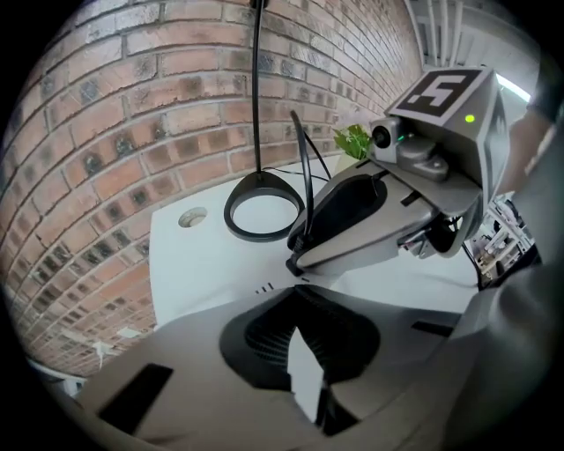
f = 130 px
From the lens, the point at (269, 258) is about 16.9 centimeters away.
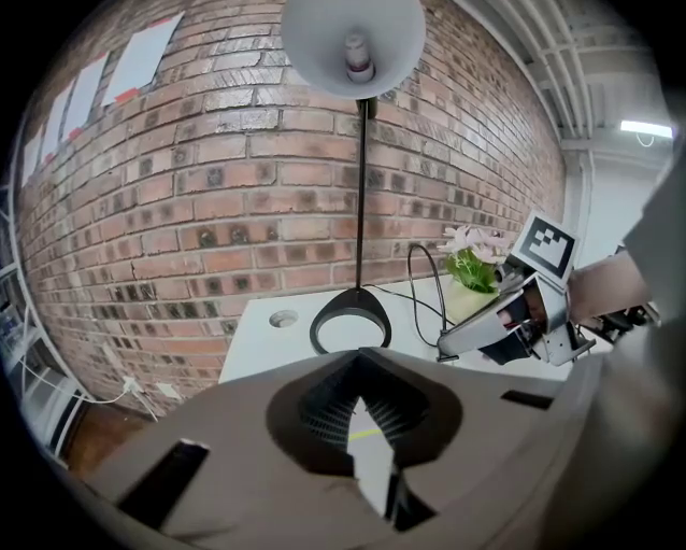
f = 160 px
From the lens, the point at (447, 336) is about 15.6 centimeters away.
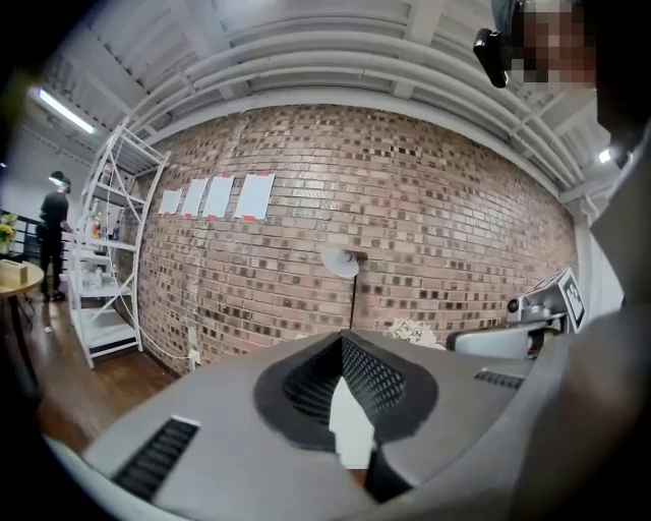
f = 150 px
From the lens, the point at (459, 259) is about 77.0 centimeters away.
